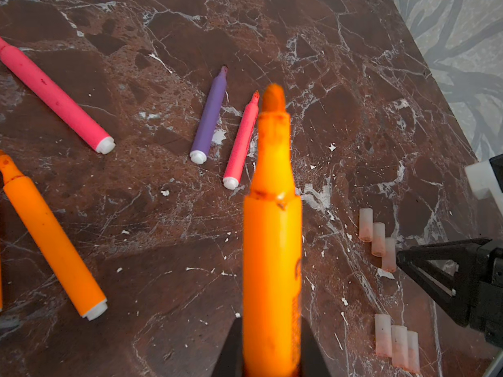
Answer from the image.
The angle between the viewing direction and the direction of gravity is 33 degrees.
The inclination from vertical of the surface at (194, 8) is 90 degrees.
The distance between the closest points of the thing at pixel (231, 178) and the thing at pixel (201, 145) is 2.1 centimeters.
